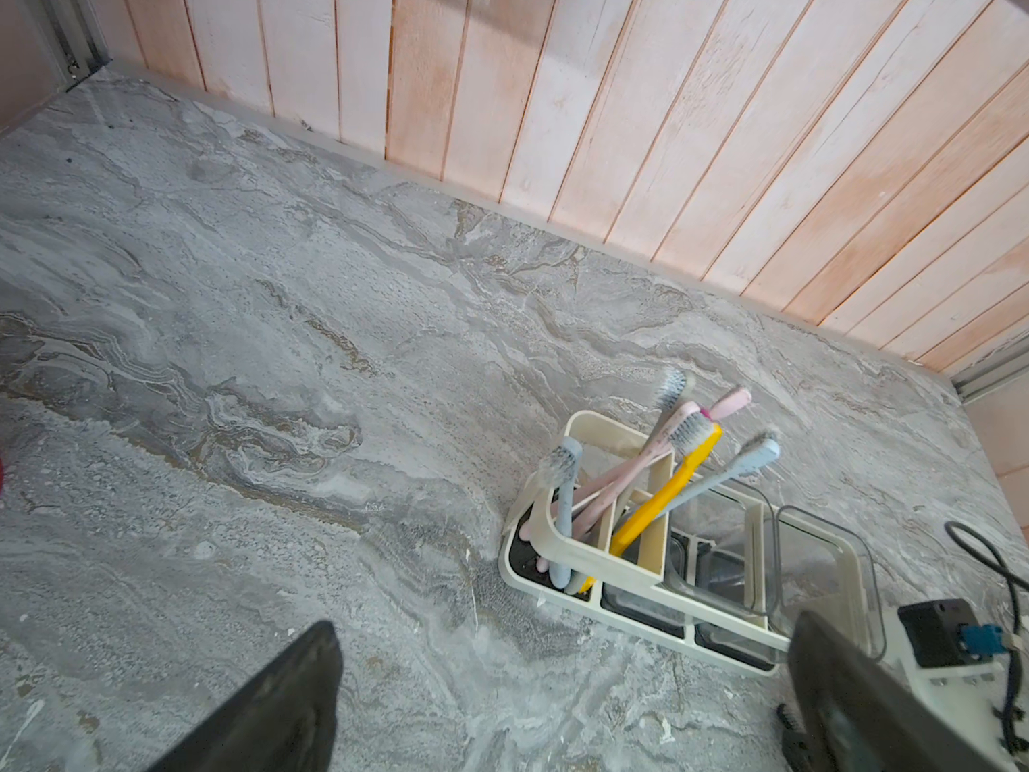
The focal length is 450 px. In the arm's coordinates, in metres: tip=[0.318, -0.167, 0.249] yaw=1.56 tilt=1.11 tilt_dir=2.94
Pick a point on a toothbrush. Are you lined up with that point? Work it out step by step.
Toothbrush: at (556, 475)
Going straight down, the gripper lands at: (429, 688)
Gap right in the picture ≈ 0.037 m
Gap up in the picture ≈ 0.083 m
Picture right, in the arm's axes = (cos(yaw), sin(yaw)) = (cos(1.56), sin(1.56)) = (0.011, 1.000)
Picture up, in the arm's axes = (-sin(yaw), cos(yaw)) = (-1.000, 0.011)
Move = gap right × picture right + gap up × picture up = 0.037 × (0.011, 1.000) + 0.083 × (-1.000, 0.011) = (-0.083, 0.038) m
New position = tip + move = (0.318, -0.167) + (-0.083, 0.038) = (0.235, -0.129) m
Distance to move = √((-0.083)² + 0.038²) = 0.091 m
Lined up (within 0.02 m)? 0.091 ≥ 0.02, so no
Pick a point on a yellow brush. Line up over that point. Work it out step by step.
Yellow brush: at (655, 506)
Going straight down, the gripper lands at: (429, 688)
Gap right in the picture ≈ 0.083 m
Gap up in the picture ≈ 0.067 m
Picture right, in the arm's axes = (cos(yaw), sin(yaw)) = (cos(1.56), sin(1.56)) = (0.011, 1.000)
Picture up, in the arm's axes = (-sin(yaw), cos(yaw)) = (-1.000, 0.011)
Move = gap right × picture right + gap up × picture up = 0.083 × (0.011, 1.000) + 0.067 × (-1.000, 0.011) = (-0.066, 0.084) m
New position = tip + move = (0.318, -0.167) + (-0.066, 0.084) = (0.252, -0.083) m
Distance to move = √((-0.066)² + 0.084²) = 0.107 m
Lined up already (within 0.02 m)? 0.107 ≥ 0.02, so no
